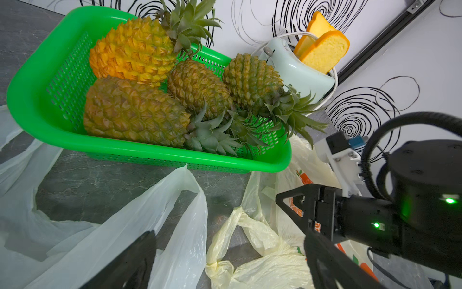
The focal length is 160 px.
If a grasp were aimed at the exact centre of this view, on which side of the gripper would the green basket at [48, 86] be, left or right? left
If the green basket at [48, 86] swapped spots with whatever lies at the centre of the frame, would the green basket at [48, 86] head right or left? right
